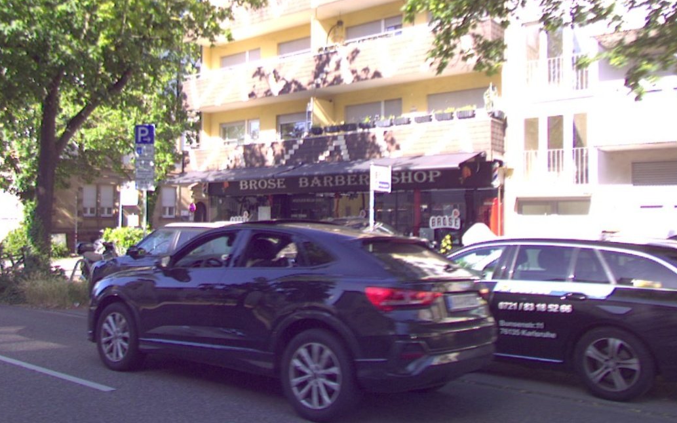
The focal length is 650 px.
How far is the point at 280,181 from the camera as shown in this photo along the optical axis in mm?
24415

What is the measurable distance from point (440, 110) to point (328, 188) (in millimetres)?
5439

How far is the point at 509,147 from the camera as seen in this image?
19.1 meters

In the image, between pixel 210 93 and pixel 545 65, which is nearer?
pixel 545 65

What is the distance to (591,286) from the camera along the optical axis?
6373 mm

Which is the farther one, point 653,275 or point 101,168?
point 101,168

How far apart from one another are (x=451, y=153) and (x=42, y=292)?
1139 cm

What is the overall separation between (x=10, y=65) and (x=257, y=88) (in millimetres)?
11419

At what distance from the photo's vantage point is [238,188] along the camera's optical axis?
25.8 meters

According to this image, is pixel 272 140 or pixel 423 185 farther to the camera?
pixel 272 140

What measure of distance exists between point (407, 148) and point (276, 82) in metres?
6.02

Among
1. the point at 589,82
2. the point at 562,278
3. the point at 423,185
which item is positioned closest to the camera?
the point at 562,278

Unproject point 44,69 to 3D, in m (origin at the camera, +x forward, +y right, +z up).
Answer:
(13.16, -6.13, 2.87)

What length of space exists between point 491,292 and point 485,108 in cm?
1615

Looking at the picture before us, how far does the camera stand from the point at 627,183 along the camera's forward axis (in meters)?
17.7

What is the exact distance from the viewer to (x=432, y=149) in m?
19.4

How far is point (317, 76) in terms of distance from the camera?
22.1m

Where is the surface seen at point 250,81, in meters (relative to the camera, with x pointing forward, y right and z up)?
(24.00, -3.26, 4.69)

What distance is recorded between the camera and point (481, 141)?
731 inches

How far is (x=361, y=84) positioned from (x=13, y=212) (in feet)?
78.2

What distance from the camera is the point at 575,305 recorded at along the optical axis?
20.8 feet

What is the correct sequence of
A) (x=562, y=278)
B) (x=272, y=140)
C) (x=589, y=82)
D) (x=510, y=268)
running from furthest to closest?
(x=272, y=140), (x=589, y=82), (x=562, y=278), (x=510, y=268)

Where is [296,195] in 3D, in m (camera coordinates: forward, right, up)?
(25.18, -1.65, 0.60)
